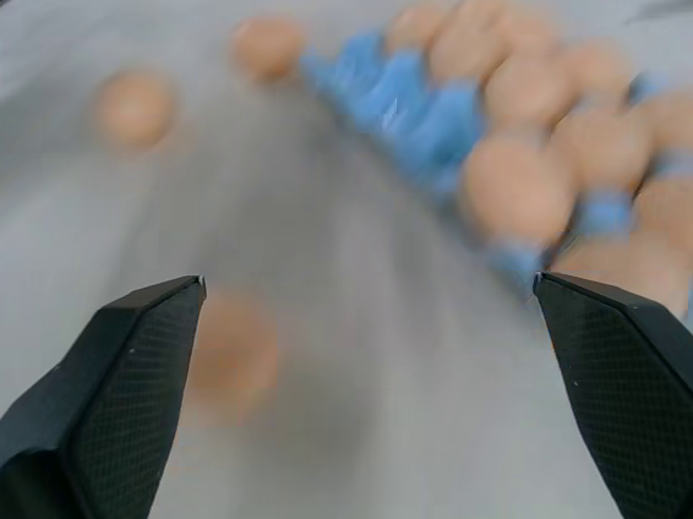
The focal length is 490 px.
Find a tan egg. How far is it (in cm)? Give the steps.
Position in the image: (517, 195)
Opposite edges: (462, 176), (574, 197)
Apparent size = sqrt((574 - 462)**2 + (197 - 176)**2) = 114 px
Actual size ~ 4.5 cm
Distance = focal length * actual size / apparent size = 490 * 4.5 / 114 = 19.3 cm
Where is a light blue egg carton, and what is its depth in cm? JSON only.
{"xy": [424, 125], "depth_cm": 24.6}
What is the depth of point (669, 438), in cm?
6.2
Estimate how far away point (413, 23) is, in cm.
28.1
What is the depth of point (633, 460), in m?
0.069
